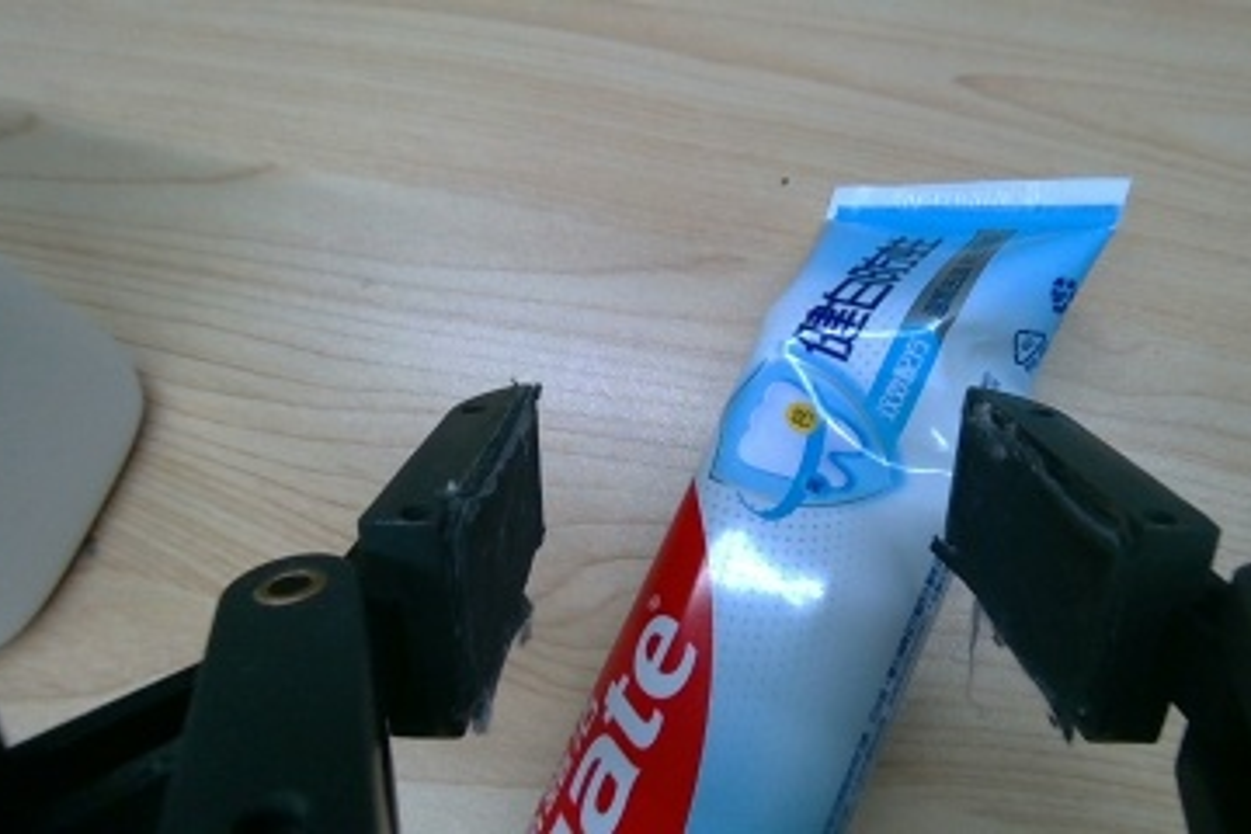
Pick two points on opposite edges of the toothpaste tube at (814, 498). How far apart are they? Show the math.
True size ≈ 3.7 cm
Endpoints: (714, 452), (932, 553)
Apparent size = sqrt((932 - 714)^2 + (553 - 452)^2) = 240 px
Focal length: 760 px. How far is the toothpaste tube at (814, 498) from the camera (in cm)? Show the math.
Depth = focal length * true size / apparent size = 760 * 3.7 / 240 = 11.7 cm
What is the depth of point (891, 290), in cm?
13.2
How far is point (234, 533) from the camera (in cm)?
14.8
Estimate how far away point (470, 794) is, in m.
0.131
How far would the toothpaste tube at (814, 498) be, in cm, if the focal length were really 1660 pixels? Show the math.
Depth = focal length * true size / apparent size = 1660 * 3.7 / 240 = 25.6 cm
